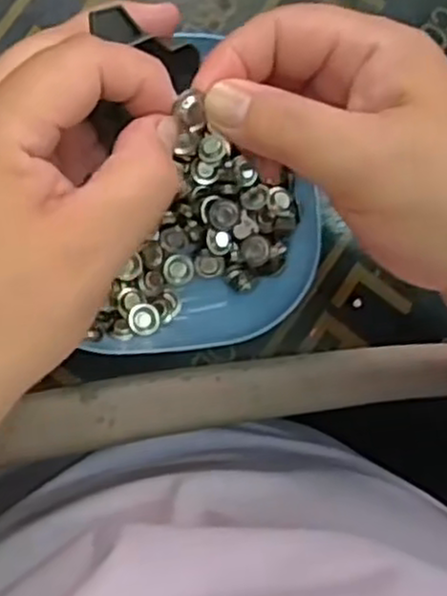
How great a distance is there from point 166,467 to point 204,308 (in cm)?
8.5

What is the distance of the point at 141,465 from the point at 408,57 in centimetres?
24.0

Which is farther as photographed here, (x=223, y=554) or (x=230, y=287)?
(x=230, y=287)

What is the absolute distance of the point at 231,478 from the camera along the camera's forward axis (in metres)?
0.352

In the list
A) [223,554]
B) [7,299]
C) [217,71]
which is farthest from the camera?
[223,554]

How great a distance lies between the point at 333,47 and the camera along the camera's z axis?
0.243m

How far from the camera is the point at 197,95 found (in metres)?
0.240

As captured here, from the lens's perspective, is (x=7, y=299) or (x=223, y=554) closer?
(x=7, y=299)

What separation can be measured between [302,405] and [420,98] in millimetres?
173

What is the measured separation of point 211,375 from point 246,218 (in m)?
0.076

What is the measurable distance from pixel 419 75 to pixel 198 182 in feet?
0.428

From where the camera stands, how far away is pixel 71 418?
33.8 centimetres

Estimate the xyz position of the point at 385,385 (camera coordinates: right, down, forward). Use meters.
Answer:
(0.076, 0.040, 0.362)

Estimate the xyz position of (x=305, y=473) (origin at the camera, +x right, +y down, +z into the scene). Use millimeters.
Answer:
(39, 84, 373)

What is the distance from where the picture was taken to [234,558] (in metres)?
0.270

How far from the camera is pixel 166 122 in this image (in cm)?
23.6

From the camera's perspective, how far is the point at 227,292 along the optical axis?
1.166 feet

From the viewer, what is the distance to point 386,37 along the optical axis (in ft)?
0.777

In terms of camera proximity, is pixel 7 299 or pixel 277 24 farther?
pixel 277 24

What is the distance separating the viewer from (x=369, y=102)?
241 millimetres

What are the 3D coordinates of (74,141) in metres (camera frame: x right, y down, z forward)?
(-0.053, -0.056, 0.258)

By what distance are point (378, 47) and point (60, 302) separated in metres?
0.130

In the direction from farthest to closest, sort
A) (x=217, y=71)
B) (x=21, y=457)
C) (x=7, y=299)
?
(x=21, y=457)
(x=217, y=71)
(x=7, y=299)
